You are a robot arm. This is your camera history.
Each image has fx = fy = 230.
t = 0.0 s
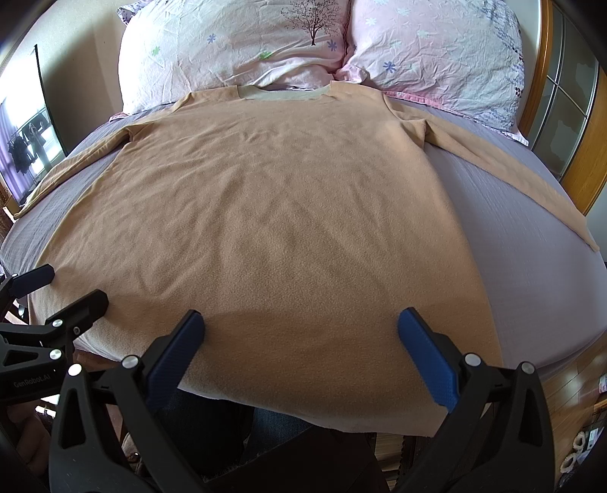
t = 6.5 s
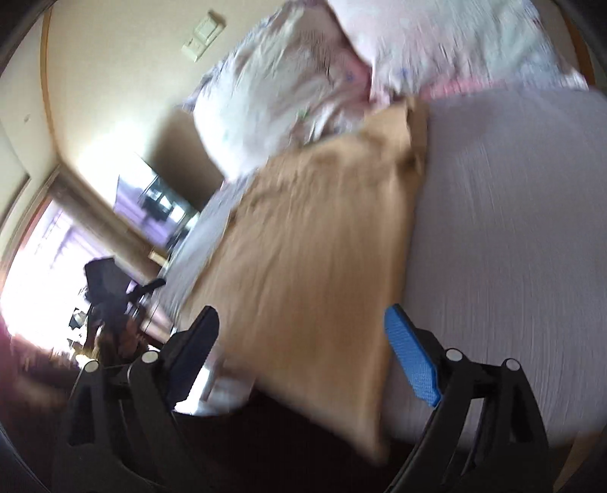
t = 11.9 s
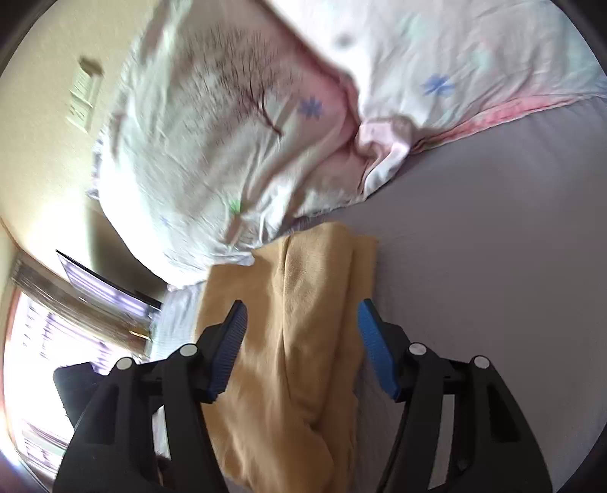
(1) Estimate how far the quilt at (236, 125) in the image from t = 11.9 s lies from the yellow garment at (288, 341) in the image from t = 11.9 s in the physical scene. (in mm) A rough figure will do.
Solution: approx 196 millimeters
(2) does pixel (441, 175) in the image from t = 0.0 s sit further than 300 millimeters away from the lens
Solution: no
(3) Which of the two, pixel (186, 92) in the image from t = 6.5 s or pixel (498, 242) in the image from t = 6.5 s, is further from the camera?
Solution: It's pixel (186, 92) in the image from t = 6.5 s.
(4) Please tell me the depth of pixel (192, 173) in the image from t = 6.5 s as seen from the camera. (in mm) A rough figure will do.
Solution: 1062 millimeters or so.
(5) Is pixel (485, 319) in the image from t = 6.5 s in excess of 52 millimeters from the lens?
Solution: yes
